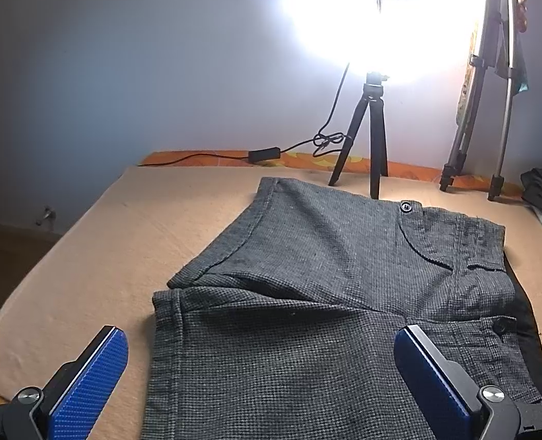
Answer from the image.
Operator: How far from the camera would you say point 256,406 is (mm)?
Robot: It's about 219 mm away.
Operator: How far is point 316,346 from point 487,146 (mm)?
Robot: Best guess: 573 mm.
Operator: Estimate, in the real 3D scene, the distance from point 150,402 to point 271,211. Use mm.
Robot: 290 mm
